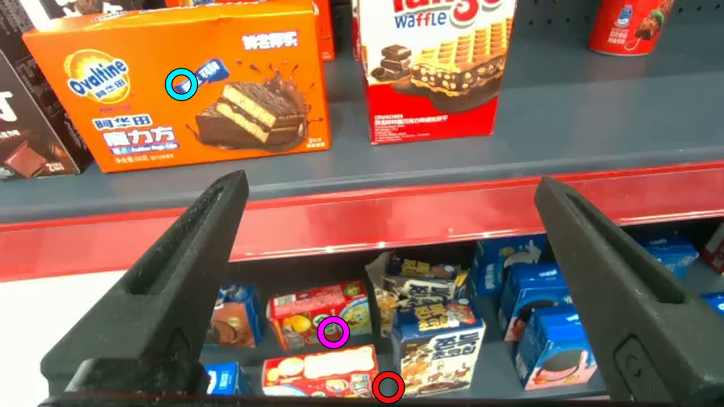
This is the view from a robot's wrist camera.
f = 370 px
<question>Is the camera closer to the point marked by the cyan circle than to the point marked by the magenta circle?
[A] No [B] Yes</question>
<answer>B</answer>
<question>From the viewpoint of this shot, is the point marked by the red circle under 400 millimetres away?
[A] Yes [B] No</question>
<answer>B</answer>
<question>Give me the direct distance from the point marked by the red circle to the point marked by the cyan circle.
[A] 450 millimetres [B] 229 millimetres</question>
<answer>A</answer>
